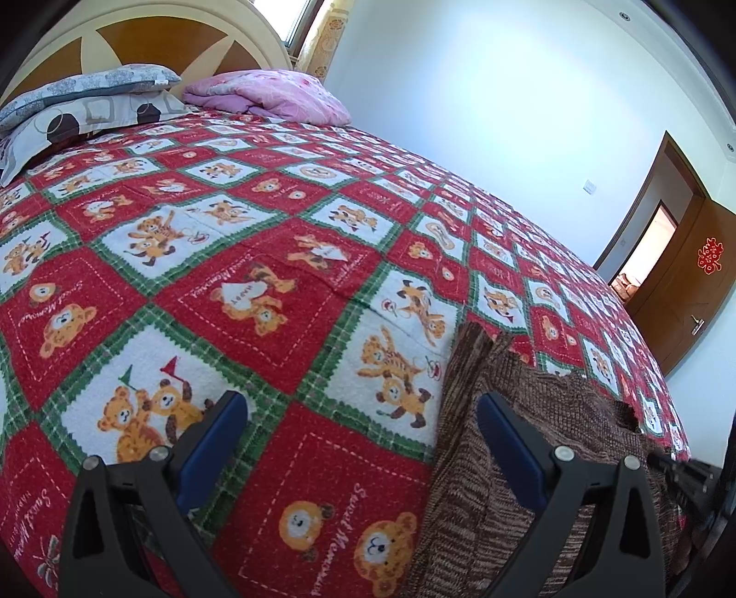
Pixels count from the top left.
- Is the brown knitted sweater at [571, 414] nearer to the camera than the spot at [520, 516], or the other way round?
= spot at [520, 516]
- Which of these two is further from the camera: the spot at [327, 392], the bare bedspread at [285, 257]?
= bare bedspread at [285, 257]
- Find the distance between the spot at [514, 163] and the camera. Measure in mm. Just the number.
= 1587
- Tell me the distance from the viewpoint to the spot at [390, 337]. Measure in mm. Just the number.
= 181
